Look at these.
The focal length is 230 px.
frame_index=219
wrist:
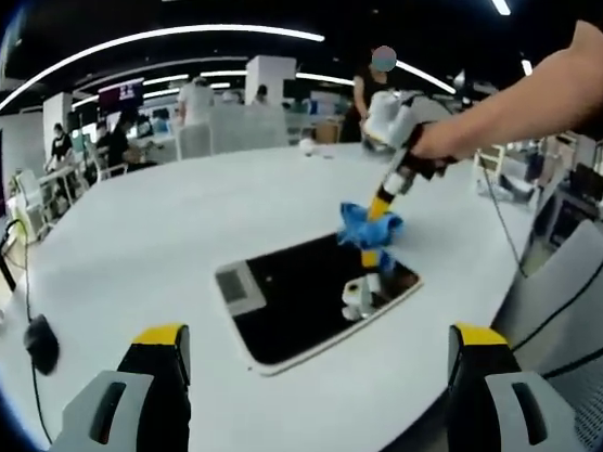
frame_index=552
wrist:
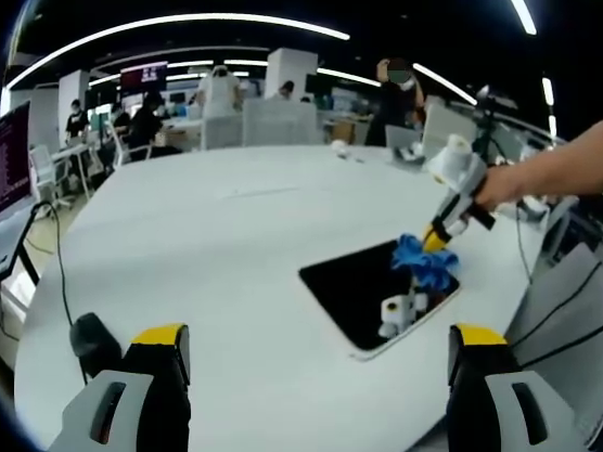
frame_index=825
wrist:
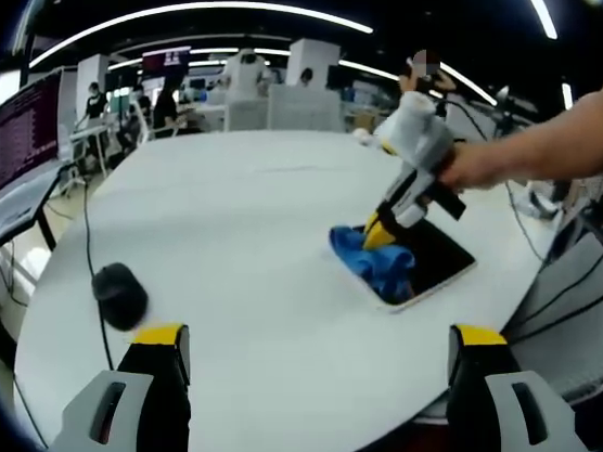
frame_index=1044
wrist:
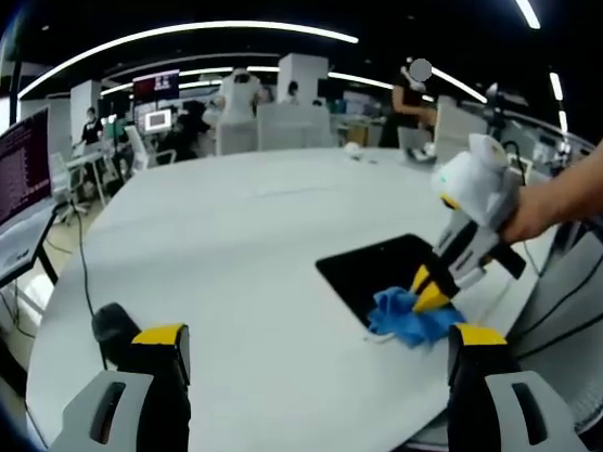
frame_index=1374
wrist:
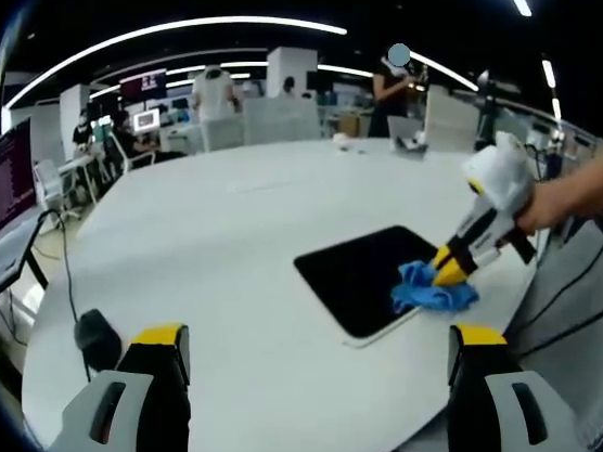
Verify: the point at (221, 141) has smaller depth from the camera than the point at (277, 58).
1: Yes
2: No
1: Yes
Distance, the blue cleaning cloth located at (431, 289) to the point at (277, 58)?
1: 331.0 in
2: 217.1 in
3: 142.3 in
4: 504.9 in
2: 217.1 in
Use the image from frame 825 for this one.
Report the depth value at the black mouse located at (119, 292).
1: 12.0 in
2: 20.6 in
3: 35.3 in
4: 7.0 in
4: 7.0 in
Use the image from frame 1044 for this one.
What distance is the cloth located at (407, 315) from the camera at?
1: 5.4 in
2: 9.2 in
2: 9.2 in
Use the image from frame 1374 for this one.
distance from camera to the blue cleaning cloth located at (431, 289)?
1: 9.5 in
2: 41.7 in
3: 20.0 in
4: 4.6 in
1: 9.5 in
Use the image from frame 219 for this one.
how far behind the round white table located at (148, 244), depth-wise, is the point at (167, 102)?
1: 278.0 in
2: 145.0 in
2: 145.0 in
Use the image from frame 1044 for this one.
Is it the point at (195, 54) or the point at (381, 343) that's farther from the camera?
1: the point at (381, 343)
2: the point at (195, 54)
2: the point at (195, 54)
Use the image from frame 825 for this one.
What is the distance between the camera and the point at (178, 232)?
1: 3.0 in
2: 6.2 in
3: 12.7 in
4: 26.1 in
3: 12.7 in
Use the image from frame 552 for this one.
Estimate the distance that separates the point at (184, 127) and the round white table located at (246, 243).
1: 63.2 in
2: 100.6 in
2: 100.6 in
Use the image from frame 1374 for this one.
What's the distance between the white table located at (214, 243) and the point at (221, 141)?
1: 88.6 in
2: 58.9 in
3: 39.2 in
2: 58.9 in
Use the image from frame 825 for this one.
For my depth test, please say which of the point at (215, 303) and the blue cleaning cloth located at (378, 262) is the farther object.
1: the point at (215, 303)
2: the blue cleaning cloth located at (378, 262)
2: the blue cleaning cloth located at (378, 262)
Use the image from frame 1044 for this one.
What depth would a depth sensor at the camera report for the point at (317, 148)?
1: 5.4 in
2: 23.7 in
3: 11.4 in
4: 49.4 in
4: 49.4 in
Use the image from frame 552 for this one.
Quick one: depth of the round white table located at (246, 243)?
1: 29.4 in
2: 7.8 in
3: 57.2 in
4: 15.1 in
4: 15.1 in
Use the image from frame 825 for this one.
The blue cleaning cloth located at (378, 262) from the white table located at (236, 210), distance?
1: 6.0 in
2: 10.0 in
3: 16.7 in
2: 10.0 in
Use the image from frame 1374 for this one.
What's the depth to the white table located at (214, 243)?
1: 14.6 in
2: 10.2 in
1: 14.6 in
